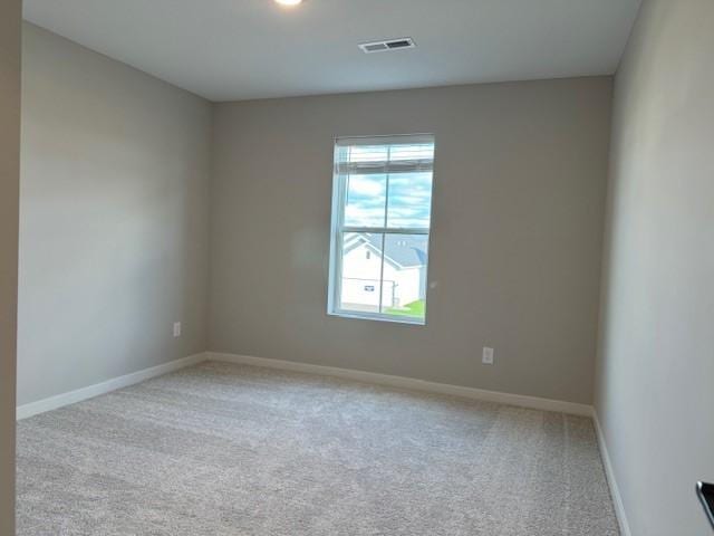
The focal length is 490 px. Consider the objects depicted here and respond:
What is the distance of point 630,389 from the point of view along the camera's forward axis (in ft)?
7.22

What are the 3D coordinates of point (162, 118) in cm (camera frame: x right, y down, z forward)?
(-165, -126, 412)

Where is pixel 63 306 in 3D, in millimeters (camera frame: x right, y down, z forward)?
(-2049, 268, 3389)

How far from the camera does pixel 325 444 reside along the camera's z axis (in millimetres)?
2939

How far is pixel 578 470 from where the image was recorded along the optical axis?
2.71 meters

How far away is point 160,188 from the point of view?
4172 millimetres

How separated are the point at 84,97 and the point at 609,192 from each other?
12.3 ft

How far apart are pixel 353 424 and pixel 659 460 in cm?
200

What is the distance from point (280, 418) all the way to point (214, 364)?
1568mm

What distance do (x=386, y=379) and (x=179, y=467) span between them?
2042 mm

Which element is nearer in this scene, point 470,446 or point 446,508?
point 446,508

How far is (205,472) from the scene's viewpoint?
251 centimetres

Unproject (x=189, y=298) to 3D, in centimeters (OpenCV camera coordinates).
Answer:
(-159, 29, 461)

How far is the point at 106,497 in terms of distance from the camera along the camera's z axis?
224 cm

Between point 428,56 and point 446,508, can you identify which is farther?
point 428,56

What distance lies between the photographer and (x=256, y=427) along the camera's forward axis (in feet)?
10.4

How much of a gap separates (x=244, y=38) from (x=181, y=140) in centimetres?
151

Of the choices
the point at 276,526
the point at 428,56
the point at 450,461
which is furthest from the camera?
the point at 428,56

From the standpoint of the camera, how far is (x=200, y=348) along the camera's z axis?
4.79 meters

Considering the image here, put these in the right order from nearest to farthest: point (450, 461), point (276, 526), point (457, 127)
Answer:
point (276, 526) < point (450, 461) < point (457, 127)

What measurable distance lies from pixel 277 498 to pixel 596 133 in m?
3.22

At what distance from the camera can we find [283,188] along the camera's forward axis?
178 inches

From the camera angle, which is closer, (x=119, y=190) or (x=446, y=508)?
(x=446, y=508)
